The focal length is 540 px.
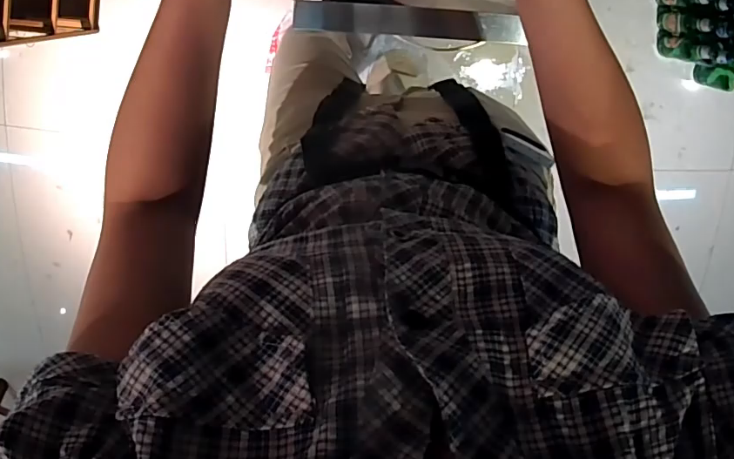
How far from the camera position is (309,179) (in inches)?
18.22

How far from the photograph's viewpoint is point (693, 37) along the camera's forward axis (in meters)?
1.181

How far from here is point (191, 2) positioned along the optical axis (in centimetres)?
35.5

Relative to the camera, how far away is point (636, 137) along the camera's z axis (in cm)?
38.1

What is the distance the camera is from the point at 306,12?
63.0cm

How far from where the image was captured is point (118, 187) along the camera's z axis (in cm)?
36.2

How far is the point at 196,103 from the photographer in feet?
1.229

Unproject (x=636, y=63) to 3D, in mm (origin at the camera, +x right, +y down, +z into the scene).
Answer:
(777, -435, 1332)

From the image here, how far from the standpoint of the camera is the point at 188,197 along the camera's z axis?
394mm

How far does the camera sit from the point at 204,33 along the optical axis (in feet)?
1.203
